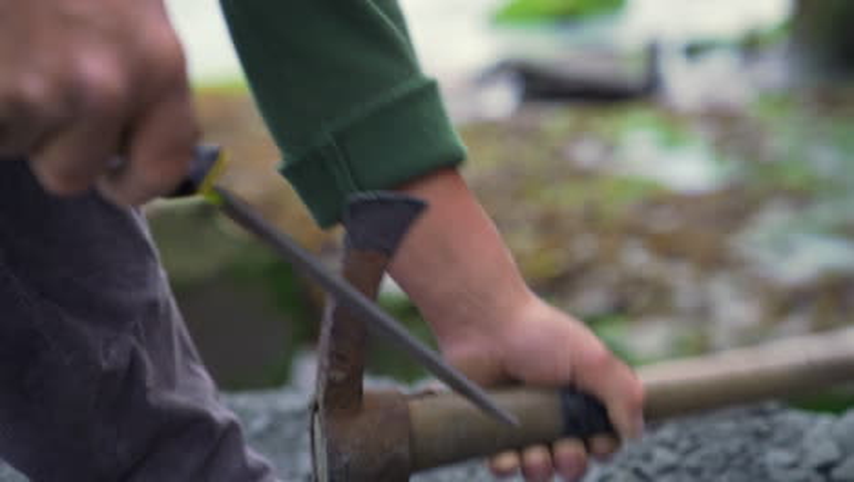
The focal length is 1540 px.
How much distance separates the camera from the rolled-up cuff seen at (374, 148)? About 106.7 cm.
